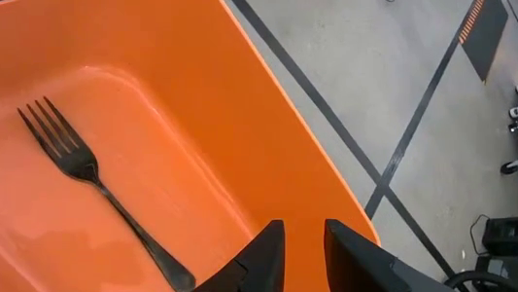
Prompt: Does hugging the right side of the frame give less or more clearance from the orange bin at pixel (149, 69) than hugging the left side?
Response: more

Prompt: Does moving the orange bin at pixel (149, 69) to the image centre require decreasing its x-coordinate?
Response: no

